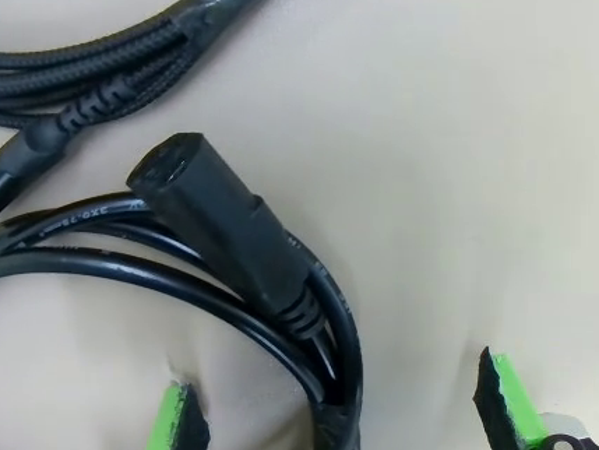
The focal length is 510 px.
point (513, 296) range from camera: 14.5 cm
point (225, 227) depth value: 10.3 cm
spatial distance point (513, 296) to point (190, 442): 10.4 cm
lens-to-point (214, 164) distance: 9.9 cm
